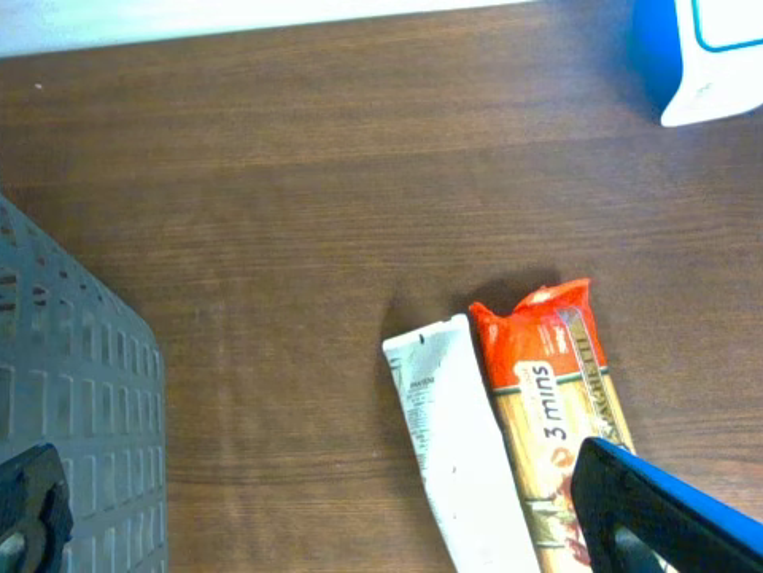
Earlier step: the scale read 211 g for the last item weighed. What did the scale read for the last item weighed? 211 g
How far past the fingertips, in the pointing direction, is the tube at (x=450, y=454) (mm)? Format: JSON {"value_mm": 197}
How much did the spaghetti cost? The photo doesn't show a price, so I can't tell what it cost.
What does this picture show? It shows a robot gripper's view of a wooden tabletop with a few packaged goods and a plastic basket on it.
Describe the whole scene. A dark wooden surface holds a red-topped pack of spaghetti with a slim white tube lying beside it. A grey plastic basket with rows of holes stands on the left, and a blue and white object is partly visible at the top right. Dark gripper parts show at the lower left and lower right edges.
